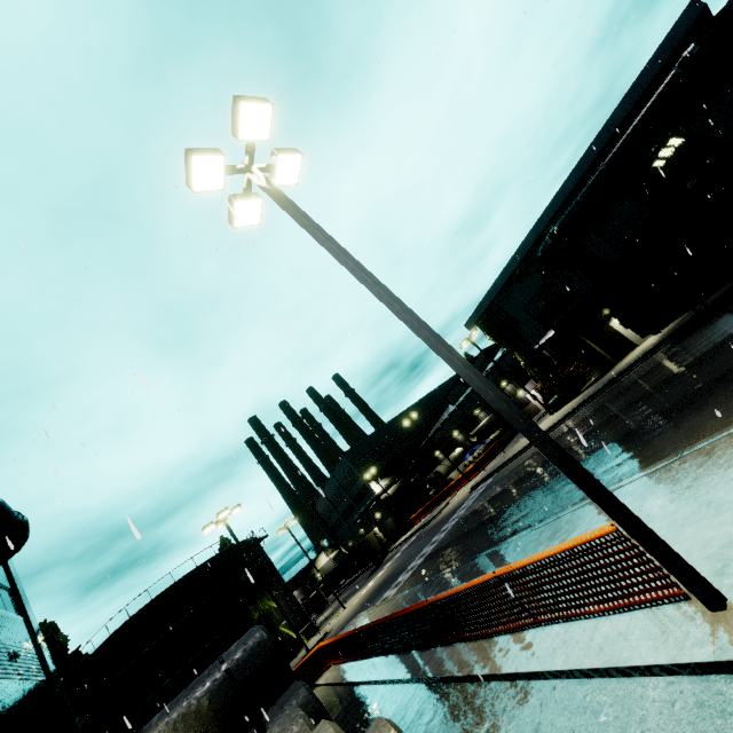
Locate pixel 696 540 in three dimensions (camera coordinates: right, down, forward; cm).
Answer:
(482, 253, 535)

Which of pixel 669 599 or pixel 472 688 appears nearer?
pixel 669 599

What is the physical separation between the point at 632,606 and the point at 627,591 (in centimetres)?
20

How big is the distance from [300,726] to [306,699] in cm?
242

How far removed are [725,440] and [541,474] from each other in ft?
38.8

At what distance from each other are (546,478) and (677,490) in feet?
34.0

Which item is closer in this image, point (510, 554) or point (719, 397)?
point (719, 397)

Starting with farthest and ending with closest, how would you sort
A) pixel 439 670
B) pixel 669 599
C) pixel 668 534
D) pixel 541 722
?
pixel 439 670, pixel 668 534, pixel 541 722, pixel 669 599

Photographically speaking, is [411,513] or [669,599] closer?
[669,599]

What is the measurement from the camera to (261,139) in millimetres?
6984

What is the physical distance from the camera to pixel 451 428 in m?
53.3

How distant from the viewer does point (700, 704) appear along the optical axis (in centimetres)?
365

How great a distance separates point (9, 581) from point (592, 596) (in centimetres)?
2420

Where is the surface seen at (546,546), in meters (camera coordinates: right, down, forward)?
(4.63, 4.63, 9.41)

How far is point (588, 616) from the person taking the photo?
5.86 metres

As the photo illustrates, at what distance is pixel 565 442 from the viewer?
19.7 metres

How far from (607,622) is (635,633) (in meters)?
0.64

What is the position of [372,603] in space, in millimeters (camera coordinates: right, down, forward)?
(454, 17050, 26422)

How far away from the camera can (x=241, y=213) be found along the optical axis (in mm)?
7844

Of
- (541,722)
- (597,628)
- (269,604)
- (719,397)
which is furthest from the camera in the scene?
(269,604)

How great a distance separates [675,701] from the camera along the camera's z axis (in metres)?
3.88

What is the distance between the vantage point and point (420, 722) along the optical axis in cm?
755

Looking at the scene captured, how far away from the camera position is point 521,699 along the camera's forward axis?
5.75 meters
